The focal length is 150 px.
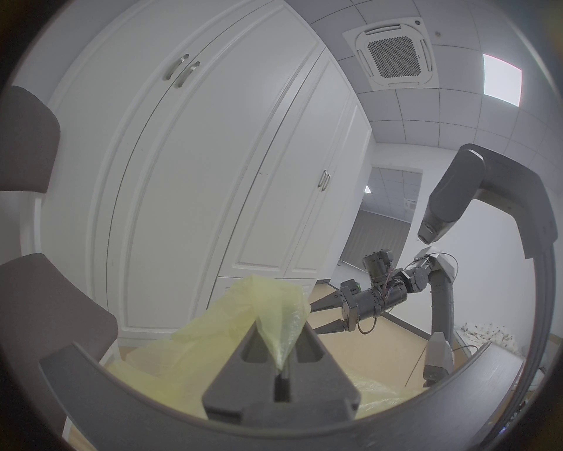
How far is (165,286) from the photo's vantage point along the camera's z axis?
0.44 metres

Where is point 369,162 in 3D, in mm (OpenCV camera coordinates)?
(1695, -1220, 2526)

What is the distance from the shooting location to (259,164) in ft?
1.80

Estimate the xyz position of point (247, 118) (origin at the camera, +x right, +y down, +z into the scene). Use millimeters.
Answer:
(-116, -376, 460)

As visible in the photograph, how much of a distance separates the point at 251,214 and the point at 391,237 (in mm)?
5925

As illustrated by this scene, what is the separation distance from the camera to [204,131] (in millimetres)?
390

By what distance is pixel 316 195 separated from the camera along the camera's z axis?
823 millimetres

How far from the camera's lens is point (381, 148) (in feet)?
7.92

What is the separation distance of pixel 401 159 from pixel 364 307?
302.2 cm

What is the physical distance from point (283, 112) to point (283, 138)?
0.370ft

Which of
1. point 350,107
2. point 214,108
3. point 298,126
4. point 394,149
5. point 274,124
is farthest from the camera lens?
point 394,149

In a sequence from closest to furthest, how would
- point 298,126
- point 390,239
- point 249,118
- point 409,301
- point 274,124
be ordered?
point 249,118
point 274,124
point 298,126
point 409,301
point 390,239

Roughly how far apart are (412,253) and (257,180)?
237.8 cm

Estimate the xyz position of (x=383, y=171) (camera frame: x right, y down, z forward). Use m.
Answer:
(2.605, -1.376, 3.293)

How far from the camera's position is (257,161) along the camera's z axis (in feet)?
1.77

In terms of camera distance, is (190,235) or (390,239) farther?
(390,239)

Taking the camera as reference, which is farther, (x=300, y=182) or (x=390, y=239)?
(x=390, y=239)

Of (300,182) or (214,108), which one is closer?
(214,108)

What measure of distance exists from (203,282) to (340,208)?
946mm

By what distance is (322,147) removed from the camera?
744 millimetres

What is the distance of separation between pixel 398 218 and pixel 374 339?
5265mm

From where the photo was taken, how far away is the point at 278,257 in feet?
2.53

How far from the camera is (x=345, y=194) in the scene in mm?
1035
